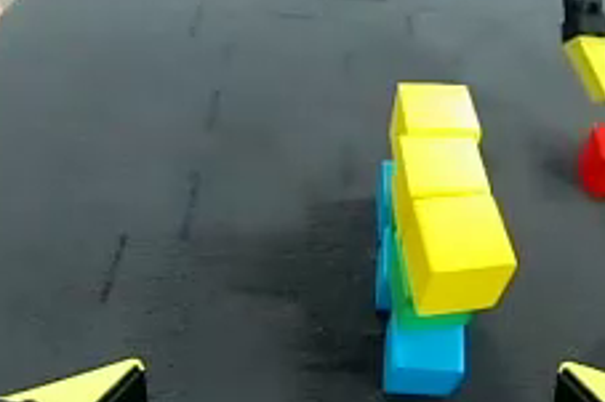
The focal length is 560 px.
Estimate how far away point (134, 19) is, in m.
0.406
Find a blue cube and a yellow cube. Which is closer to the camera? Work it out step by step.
Blue cube: at (419, 352), depth ≈ 21.6 cm
Yellow cube: at (457, 246), depth ≈ 18.2 cm
Compare the depths: 18.2 < 21.6
Answer: yellow cube
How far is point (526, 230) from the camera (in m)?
0.299
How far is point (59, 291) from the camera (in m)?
0.250
